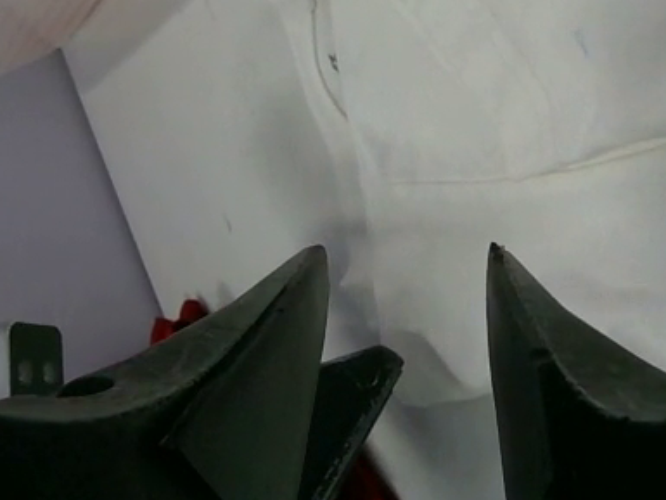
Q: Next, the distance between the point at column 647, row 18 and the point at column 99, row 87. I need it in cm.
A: 48.7 centimetres
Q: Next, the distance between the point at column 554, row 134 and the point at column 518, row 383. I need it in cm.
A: 12.8 centimetres
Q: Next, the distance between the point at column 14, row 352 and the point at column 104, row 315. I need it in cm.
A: 35.2 centimetres
